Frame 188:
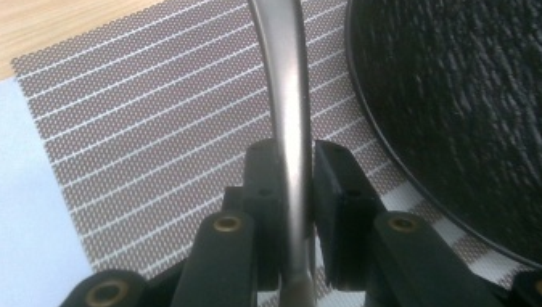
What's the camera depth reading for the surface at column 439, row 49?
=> 7.2 in
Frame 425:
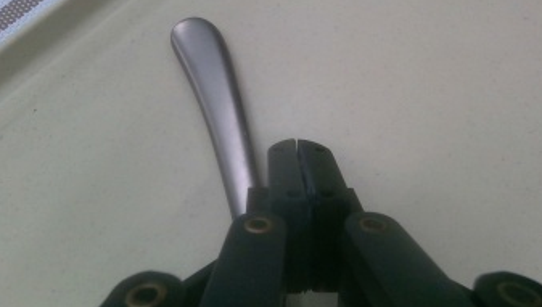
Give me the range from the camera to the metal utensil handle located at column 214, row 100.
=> 4.8 in
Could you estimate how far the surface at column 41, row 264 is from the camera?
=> 4.3 in
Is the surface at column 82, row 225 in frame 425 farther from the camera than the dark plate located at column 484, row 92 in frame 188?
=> no
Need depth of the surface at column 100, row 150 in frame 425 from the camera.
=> 4.8 in
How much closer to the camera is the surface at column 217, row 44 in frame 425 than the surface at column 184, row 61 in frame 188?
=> 1.8 in
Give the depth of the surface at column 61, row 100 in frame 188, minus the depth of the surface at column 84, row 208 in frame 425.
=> 2.0 in
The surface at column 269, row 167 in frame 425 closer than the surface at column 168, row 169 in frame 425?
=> yes
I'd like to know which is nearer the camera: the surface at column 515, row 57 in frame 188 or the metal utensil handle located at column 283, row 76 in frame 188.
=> the metal utensil handle located at column 283, row 76 in frame 188
